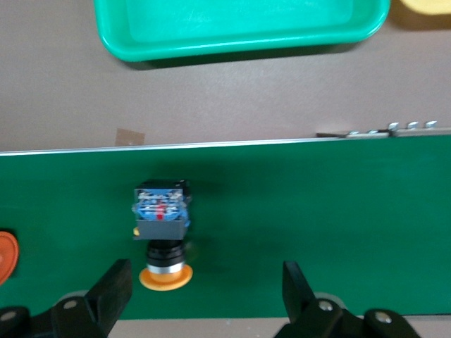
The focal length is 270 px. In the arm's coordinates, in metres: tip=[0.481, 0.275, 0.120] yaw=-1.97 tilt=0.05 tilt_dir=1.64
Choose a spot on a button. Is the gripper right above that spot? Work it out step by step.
Button: at (161, 229)
Where the gripper would land: (216, 235)
Gap right in the picture ≈ -0.034 m
Gap up in the picture ≈ 0.017 m
Picture right, in the arm's axes = (cos(yaw), sin(yaw)) = (cos(-1.97), sin(-1.97)) = (-0.389, -0.921)
Picture up, in the arm's axes = (-sin(yaw), cos(yaw)) = (0.921, -0.389)
Move = gap right × picture right + gap up × picture up = -0.034 × (-0.389, -0.921) + 0.017 × (0.921, -0.389) = (0.029, 0.025) m
Goal = tip + move = (0.481, 0.275) + (0.029, 0.025) = (0.510, 0.300) m
Distance to move = √(0.029² + 0.025²) = 0.038 m
Lined up (within 0.02 m)? 0.038 ≥ 0.02, so no
